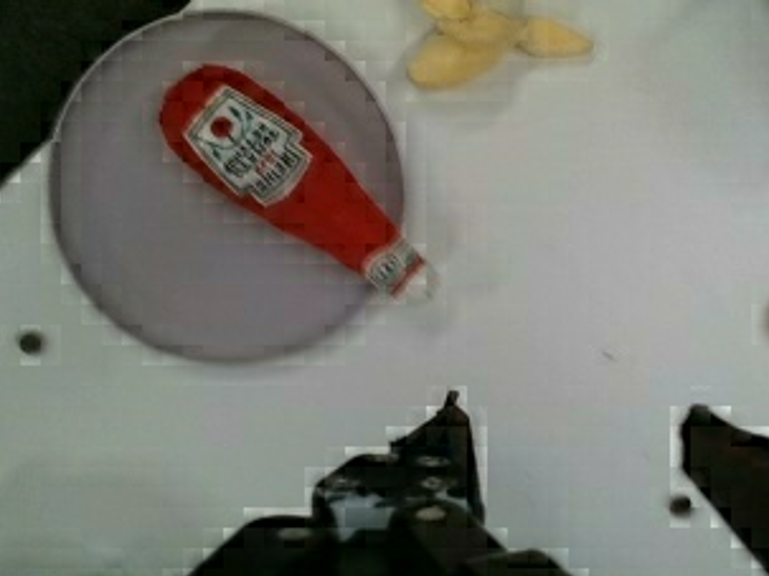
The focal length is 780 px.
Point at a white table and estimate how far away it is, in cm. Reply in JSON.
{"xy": [587, 255], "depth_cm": 55.6}
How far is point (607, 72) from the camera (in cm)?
55.3
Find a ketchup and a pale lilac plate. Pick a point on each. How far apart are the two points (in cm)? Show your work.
Ketchup: pixel (285, 163), depth ≈ 48.4 cm
Pale lilac plate: pixel (156, 277), depth ≈ 51.2 cm
Difference in the image plane ≈ 11.4 cm
Depth difference = 51.2 - 48.4 = 2.8 cm
Total distance = sqrt(difference in the image plane^2 + depth difference^2) = sqrt(11.4^2 + 2.8^2) = 11.7 cm
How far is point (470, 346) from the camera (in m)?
0.551
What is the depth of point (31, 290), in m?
0.526
